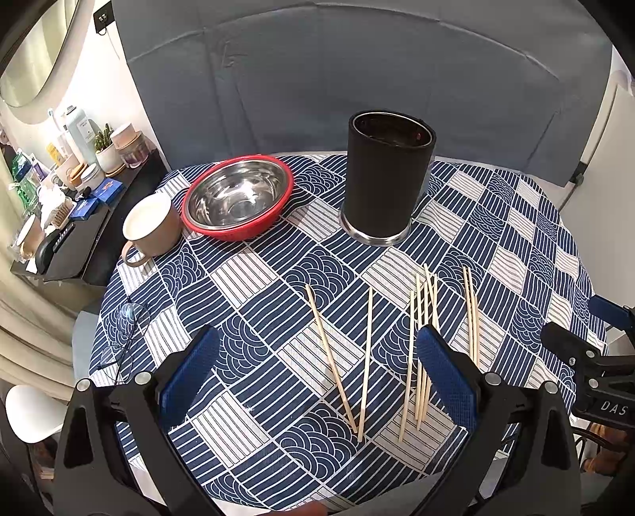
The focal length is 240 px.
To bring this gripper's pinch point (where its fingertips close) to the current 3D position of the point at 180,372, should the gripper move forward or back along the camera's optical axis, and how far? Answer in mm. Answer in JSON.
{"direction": "back", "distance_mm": 60}

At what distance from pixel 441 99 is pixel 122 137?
26.65 inches

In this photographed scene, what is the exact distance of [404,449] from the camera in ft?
0.65

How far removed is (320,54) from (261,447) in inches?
21.71

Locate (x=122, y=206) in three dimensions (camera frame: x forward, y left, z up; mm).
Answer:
(369, 388, 104)

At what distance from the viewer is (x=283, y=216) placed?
0.39 metres

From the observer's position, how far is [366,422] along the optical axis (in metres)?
0.22

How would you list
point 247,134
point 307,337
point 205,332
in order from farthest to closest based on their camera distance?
1. point 247,134
2. point 307,337
3. point 205,332

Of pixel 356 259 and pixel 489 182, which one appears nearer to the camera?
pixel 356 259

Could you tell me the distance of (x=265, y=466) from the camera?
0.630 ft

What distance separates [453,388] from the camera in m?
0.07

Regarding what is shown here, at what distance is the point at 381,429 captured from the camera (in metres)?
0.21

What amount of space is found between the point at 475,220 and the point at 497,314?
0.607 ft

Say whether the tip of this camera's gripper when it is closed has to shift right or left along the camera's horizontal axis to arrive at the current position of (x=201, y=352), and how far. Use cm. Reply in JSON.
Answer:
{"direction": "left", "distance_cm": 4.7}

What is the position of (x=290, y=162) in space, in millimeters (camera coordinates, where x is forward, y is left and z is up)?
(471, 53, 197)

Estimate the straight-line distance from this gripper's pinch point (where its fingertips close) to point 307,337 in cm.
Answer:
16.1

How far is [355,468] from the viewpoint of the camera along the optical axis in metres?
0.19

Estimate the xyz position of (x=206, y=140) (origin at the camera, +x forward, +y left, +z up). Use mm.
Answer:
(434, 230, 247)

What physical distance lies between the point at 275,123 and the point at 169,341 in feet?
1.36

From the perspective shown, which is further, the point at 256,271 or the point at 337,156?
the point at 337,156

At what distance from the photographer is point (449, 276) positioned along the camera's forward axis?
31.8 cm

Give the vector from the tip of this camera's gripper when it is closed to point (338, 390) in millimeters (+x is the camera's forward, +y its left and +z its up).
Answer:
(113, -25, -112)

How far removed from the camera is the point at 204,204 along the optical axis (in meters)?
0.37

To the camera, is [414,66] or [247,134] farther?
[247,134]

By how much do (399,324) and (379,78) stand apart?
0.39 metres

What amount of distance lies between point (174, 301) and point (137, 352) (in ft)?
0.33

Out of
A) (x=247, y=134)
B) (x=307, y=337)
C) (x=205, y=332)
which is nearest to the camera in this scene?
(x=205, y=332)
